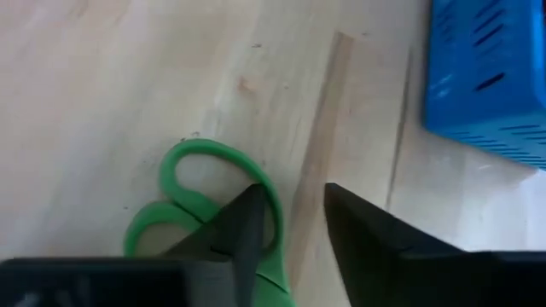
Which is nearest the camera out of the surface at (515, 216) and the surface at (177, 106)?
the surface at (177, 106)
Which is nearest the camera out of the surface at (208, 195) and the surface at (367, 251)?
the surface at (367, 251)
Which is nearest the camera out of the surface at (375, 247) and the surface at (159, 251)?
the surface at (375, 247)
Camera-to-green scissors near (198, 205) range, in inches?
4.0 inches
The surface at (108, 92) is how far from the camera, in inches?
4.1 inches
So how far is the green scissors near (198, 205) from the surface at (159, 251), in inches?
0.8 inches
